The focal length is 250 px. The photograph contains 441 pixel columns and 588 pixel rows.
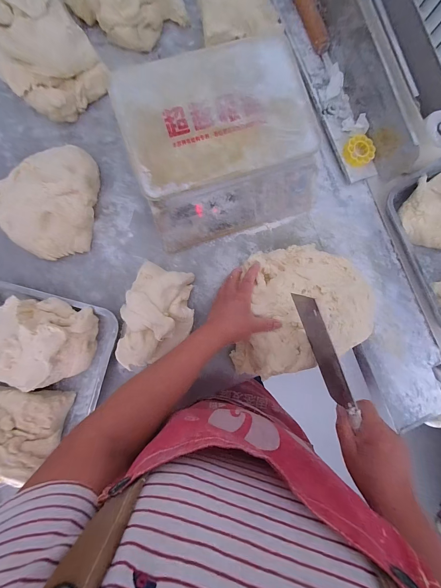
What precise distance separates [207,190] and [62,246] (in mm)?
296

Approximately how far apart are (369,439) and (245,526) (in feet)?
0.701

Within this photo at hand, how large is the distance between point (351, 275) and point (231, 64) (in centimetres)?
43.7

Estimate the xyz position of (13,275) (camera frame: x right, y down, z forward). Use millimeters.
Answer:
(-411, -36, 496)

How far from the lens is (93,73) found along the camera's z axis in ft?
1.566

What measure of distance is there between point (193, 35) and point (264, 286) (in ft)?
1.838

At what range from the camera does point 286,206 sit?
0.525 metres

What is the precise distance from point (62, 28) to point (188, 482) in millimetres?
689

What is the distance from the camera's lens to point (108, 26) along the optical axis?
18.90 inches

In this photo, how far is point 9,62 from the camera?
454 mm

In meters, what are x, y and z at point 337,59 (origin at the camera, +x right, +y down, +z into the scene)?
(0.257, -0.513, 0.545)

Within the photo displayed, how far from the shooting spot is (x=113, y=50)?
50.9 cm

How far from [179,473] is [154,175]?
0.429m

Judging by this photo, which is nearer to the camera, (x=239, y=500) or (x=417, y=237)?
(x=239, y=500)

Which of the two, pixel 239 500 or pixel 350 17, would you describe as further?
pixel 350 17

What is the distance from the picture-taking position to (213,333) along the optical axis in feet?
1.260

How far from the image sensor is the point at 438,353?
0.562 meters

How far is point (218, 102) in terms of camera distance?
1.457 feet

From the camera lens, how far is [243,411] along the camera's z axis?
1.151 feet

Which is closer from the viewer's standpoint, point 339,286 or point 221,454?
point 221,454

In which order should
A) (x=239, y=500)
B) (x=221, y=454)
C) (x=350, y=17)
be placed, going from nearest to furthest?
1. (x=239, y=500)
2. (x=221, y=454)
3. (x=350, y=17)

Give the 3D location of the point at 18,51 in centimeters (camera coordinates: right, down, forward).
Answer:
(-35.8, -43.0, 44.3)

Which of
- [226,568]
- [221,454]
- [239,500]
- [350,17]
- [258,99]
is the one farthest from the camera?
[350,17]
